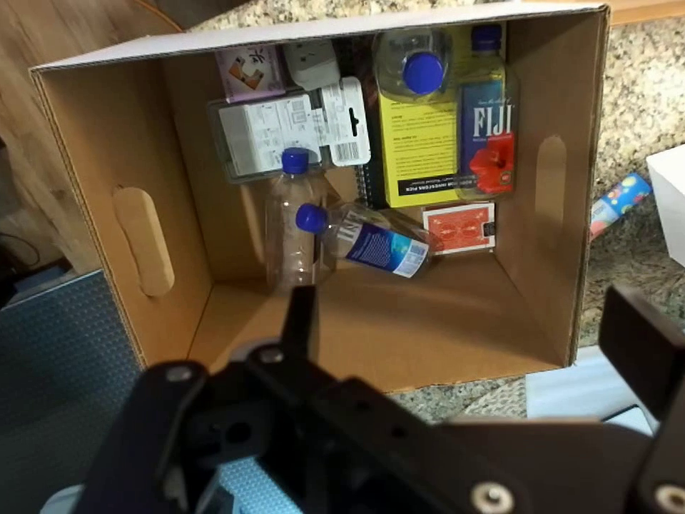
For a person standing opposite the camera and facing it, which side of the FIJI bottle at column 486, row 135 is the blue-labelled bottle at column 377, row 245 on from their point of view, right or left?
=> Right
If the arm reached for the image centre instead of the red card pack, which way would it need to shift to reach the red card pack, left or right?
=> Right
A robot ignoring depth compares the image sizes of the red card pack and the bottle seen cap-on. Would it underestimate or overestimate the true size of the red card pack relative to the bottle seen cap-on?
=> Underestimate
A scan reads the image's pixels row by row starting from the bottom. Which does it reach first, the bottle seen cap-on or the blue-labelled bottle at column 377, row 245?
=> The blue-labelled bottle
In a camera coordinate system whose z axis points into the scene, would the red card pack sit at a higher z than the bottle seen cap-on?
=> Yes
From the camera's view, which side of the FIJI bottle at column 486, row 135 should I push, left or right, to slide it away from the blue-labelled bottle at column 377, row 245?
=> Left
